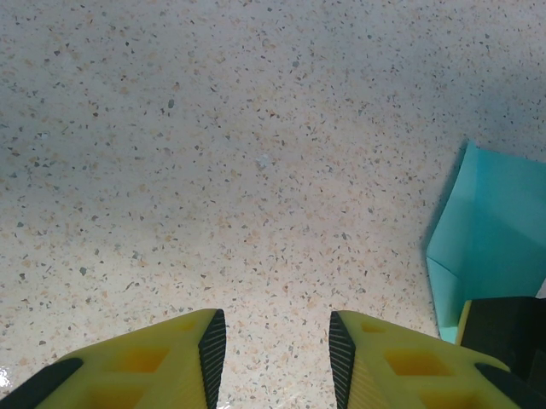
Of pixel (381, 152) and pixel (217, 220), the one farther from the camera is pixel (381, 152).
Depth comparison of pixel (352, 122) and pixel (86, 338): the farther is pixel (352, 122).
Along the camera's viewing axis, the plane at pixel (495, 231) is 10.1 inches out.
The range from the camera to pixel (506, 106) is 10.6 inches.
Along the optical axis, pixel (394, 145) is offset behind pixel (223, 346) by 5.6 inches.
